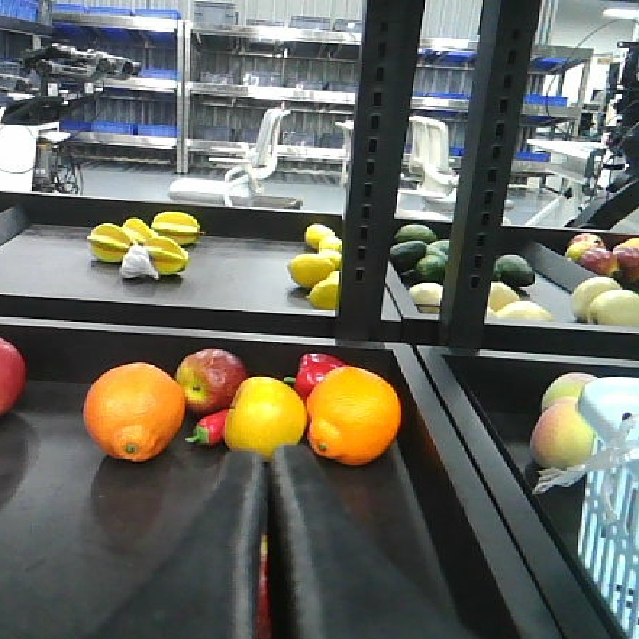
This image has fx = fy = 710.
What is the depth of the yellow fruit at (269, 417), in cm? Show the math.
Actual size ≈ 7.5 cm
Edges: (229, 408), (305, 425)
Size in the image = √((305 - 229)² + (425 - 408)²) = 78 px
Depth = focal length · actual size / size in the image = 710 · 7.5 / 78 = 68.3 cm
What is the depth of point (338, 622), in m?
0.073
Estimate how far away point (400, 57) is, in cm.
76.1
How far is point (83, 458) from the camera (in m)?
0.689
